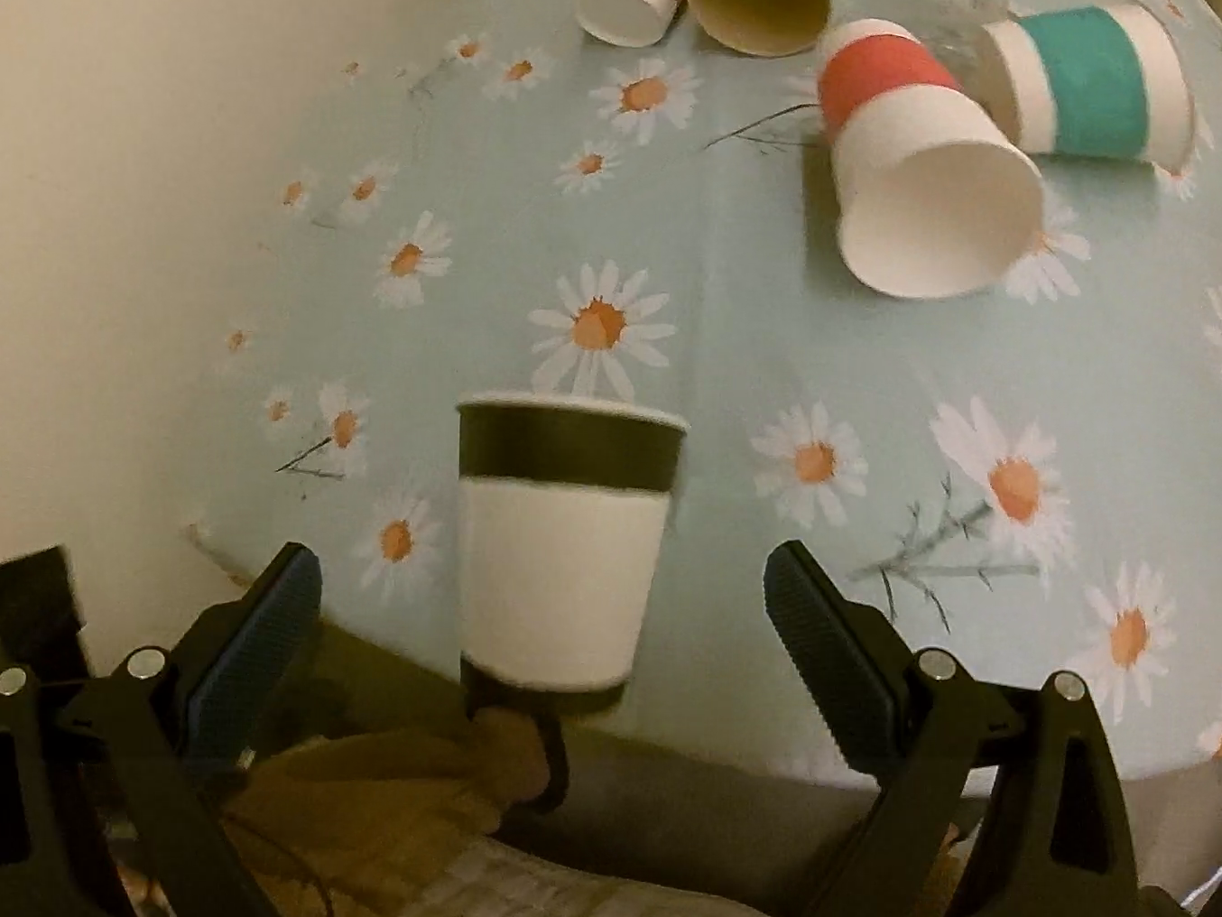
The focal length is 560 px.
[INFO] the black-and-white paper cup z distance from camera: 14.2 centimeters.
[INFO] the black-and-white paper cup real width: 5.9 centimeters.
